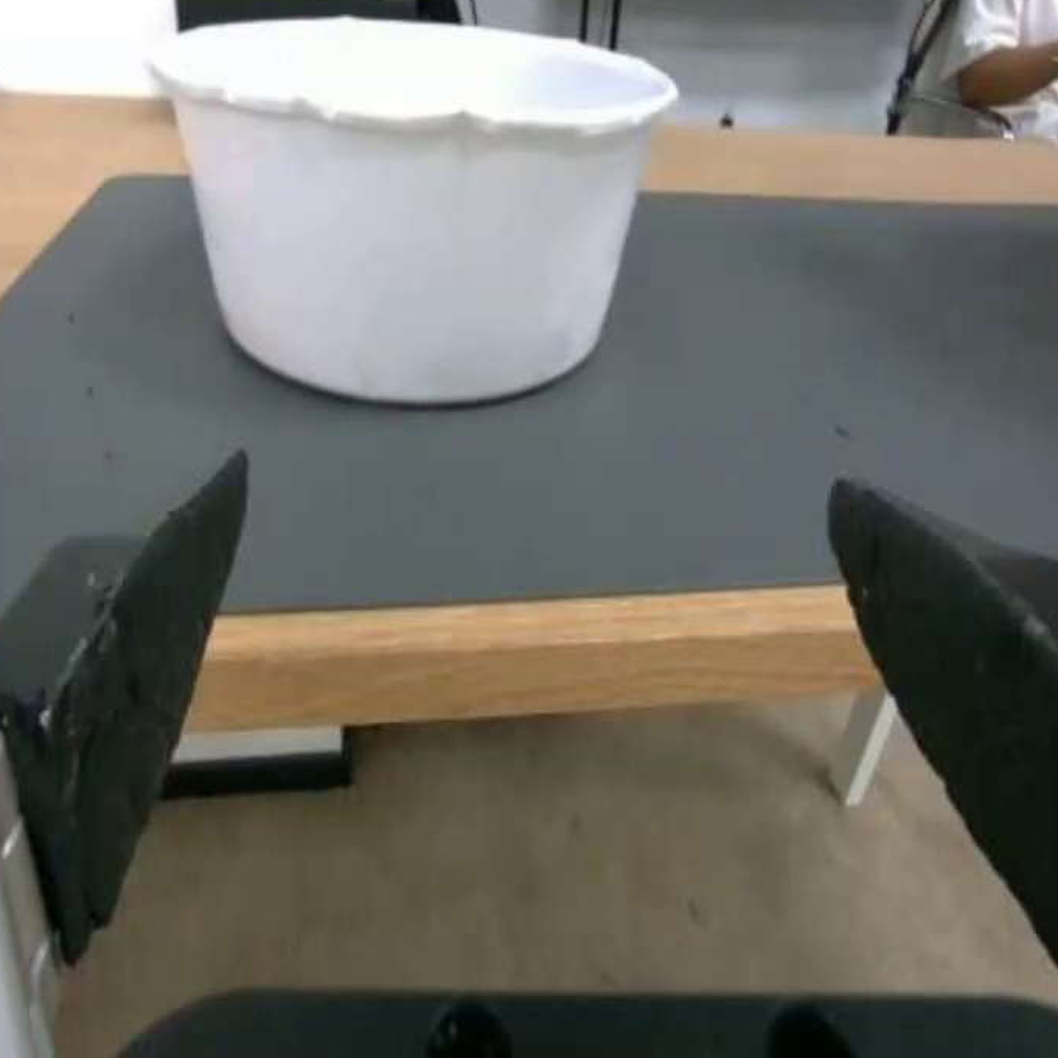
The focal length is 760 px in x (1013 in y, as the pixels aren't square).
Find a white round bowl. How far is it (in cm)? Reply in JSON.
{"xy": [417, 190], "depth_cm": 28.3}
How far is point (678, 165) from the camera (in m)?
0.688
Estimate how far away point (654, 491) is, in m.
0.297
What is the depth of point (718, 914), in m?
1.087
